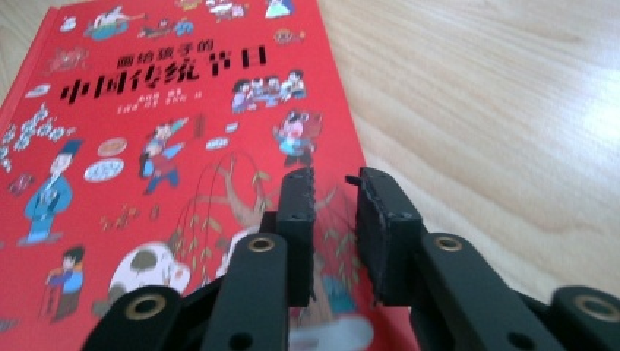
- The spot at <195, 56> and the spot at <541, 223>: which is further from the camera?
= spot at <195, 56>
- Please tell me the depth of the spot at <590, 189> as seen from the camera. [m] Number only.
= 0.122
- In this picture, how far from the camera is the red cover near <146, 132>? [m] Number only.
= 0.146
- Measure the straight-line distance from the spot at <56, 255> to the red cover near <146, 132>. [m] Number only.
= 0.060
- camera to the spot at <56, 255> distance pls
[m] Number only.
= 0.118
- I'm checking: the spot at <439, 139> further than 0.3m from the camera? Reply YES or NO.
= NO
